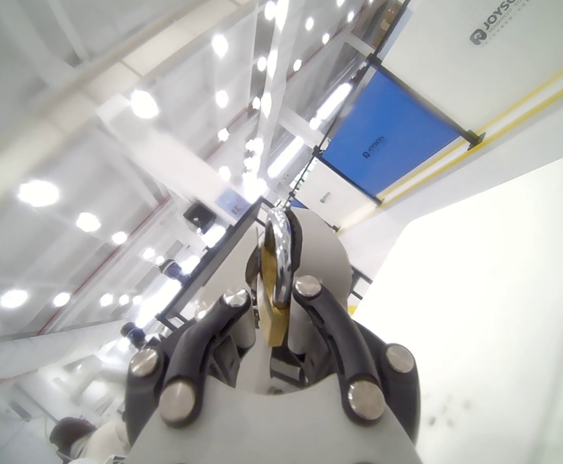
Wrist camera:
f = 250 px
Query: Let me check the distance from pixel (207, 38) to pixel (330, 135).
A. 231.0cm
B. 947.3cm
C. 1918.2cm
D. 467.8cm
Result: A
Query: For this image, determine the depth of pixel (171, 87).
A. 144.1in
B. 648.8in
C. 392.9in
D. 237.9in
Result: A
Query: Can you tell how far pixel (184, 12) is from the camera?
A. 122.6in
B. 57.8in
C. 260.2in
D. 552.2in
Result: A
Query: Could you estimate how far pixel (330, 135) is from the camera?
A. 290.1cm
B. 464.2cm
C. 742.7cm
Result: A
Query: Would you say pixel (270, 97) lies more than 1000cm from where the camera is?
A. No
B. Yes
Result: A
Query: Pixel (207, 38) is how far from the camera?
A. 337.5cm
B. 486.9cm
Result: A
